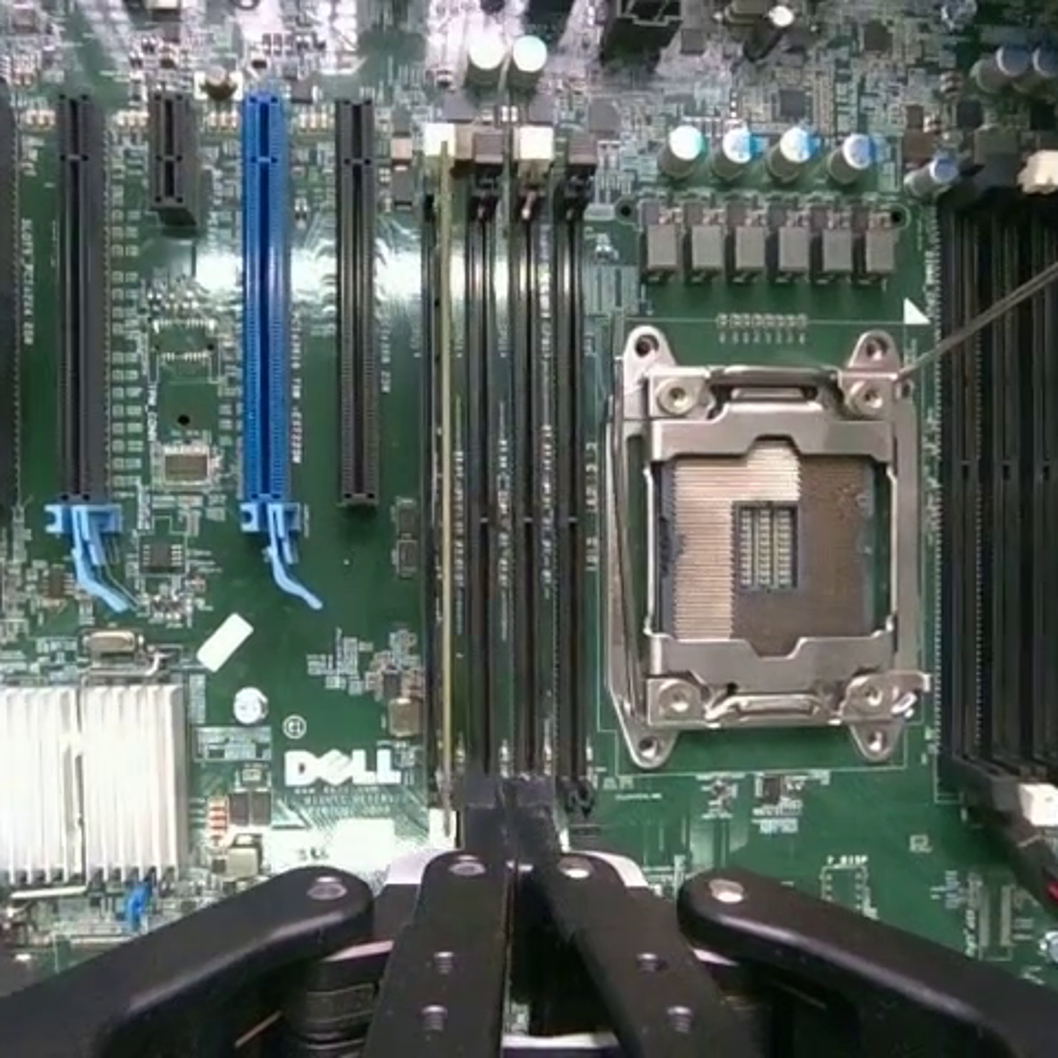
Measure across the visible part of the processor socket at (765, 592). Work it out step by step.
Physical span ~ 8.4 cm
Edges: (761, 369), (768, 726)
Span in the image = sqrt((768 - 761)**2 + (726 - 369)**2) = 357 px
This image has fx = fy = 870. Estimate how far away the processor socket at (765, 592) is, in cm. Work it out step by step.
Depth = focal length * physical span / span in the image = 870 * 8.4 / 357 = 20.5 cm
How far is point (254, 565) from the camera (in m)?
0.200
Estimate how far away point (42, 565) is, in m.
0.197
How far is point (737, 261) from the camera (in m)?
0.200
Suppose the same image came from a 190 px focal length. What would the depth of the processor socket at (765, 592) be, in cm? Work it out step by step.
Depth = focal length * physical span / span in the image = 190 * 8.4 / 357 = 4.5 cm
